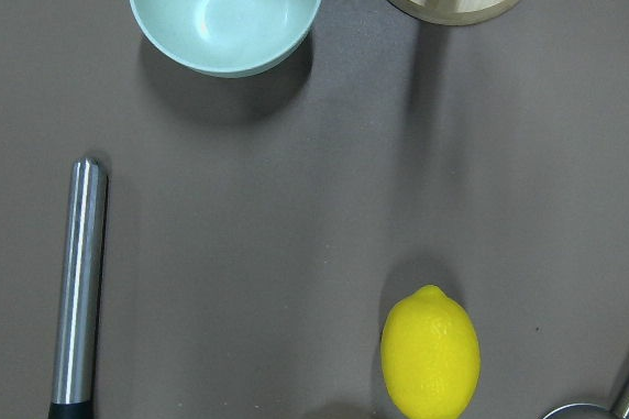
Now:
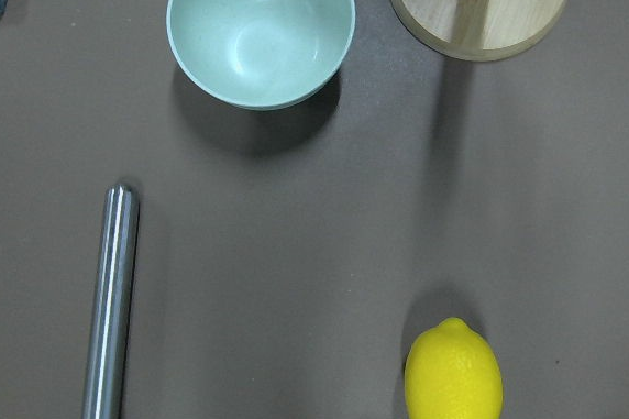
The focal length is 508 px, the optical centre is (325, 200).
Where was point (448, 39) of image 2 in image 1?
[422, 2]
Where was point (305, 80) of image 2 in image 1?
[275, 47]
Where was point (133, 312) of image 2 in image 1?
[104, 289]
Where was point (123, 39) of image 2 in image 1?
[87, 8]
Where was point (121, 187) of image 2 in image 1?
[87, 160]
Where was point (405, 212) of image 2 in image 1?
[380, 181]
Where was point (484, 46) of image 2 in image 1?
[459, 9]
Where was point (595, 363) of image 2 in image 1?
[575, 329]
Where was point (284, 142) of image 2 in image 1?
[255, 112]
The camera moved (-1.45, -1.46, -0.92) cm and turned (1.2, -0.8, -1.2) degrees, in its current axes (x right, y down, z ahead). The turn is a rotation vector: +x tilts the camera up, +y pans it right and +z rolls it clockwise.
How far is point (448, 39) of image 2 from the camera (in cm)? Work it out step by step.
Match in image 1: (422, 2)
Lens distortion: small
Corrected for the turn = (422, 2) rotated by (-1.2, 0.8, 1.2) degrees = (433, 16)
Disparity in y = 16 - 39 = -23 px
Pixels from centre = 16 - 200 = -184 px
Depth = (focal length × move down - pixels from centre × move ahead) / disparity = (508 × (-1.46) - (-184) × (-0.92)) / (-23) = (-741.68 - 169.28) / (-23) = -910.96 / (-23) = 39.6 cm
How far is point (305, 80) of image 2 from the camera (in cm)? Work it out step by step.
Match in image 1: (275, 47)
Lens distortion: small
Corrected for the turn = (275, 47) rotated by (-1.2, 0.8, 1.2) degrees = (286, 58)
Disparity in y = 58 - 80 = -22 px
Pixels from centre = 58 - 200 = -142 px
Depth = (focal length × move down - pixels from centre × move ahead) / disparity = (508 × (-1.46) - (-142) × (-0.92)) / (-22) = (-741.68 - 130.64) / (-22) = -872.32 / (-22) = 39.7 cm
